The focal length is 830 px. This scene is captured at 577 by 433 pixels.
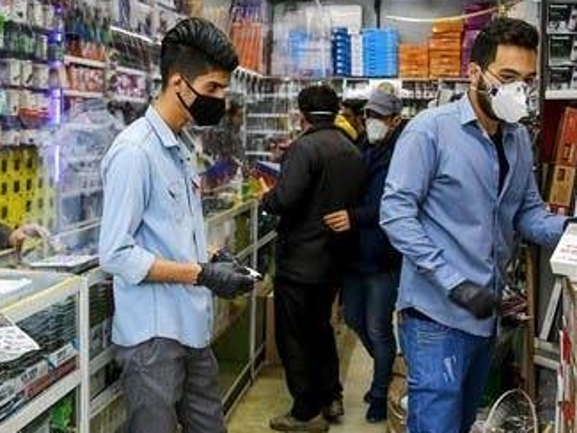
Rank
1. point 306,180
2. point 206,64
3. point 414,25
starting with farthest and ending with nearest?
point 414,25 → point 306,180 → point 206,64

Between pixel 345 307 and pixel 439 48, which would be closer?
pixel 345 307

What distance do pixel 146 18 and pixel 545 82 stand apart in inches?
120

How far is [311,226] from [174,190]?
1.80 meters

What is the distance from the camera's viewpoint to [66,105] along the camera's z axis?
479cm

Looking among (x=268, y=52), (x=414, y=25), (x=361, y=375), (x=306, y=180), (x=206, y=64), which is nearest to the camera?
(x=206, y=64)

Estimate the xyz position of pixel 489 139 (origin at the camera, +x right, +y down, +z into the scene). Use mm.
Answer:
(620, -240, 2635)

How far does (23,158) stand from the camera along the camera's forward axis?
4488mm

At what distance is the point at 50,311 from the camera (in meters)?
2.14

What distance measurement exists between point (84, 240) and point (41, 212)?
6.37 ft

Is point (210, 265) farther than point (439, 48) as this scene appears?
No

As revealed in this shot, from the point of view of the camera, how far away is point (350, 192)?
4218mm

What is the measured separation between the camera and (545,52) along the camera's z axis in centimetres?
354

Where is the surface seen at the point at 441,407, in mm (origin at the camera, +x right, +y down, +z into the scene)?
(456, 574, 2555)

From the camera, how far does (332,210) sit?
13.8ft

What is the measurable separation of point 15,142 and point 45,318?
240 cm

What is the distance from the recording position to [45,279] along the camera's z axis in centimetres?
213

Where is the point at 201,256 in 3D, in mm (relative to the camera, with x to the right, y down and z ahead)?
(-273, 125, 2600)

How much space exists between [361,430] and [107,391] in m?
2.04

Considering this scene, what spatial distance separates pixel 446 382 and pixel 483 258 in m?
0.39

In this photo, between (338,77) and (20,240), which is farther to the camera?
(338,77)

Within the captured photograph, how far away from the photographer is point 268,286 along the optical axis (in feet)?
17.4

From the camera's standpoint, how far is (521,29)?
102 inches
